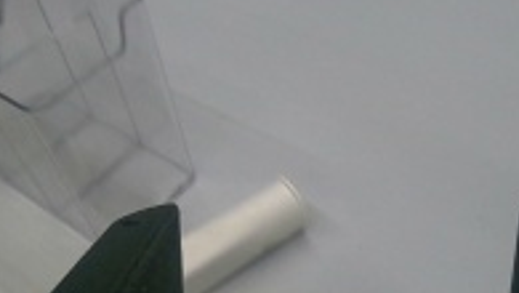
- Report the depth value at pixel (310, 291). (Unit: centimetres)
= 24.1
- Do you think pixel (313, 22) or pixel (512, 238) is closer to the camera?
= pixel (512, 238)
- How far does the camera sit from pixel (254, 25)? (Unit: centimetres)
= 38.6
